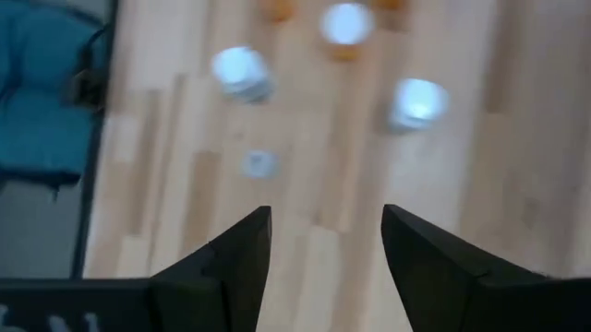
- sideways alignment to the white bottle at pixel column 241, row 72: left by 3 inches
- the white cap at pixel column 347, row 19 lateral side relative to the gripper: right
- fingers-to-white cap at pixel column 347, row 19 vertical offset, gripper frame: up by 4 inches
